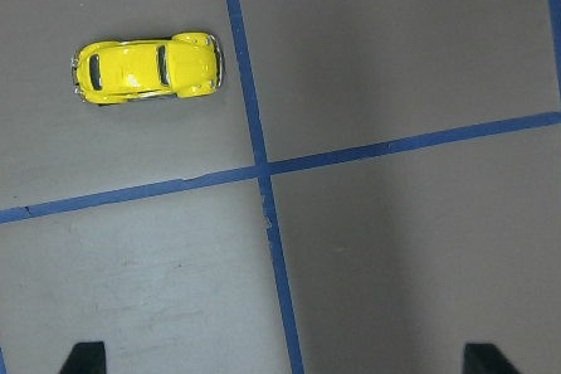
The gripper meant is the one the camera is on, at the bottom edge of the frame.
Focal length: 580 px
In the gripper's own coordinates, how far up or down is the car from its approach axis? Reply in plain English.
Moving 9 centimetres up aligns it.
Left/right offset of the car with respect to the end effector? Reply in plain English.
That's 8 centimetres to the left.
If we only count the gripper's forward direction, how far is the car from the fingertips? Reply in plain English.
Looks like 27 centimetres.
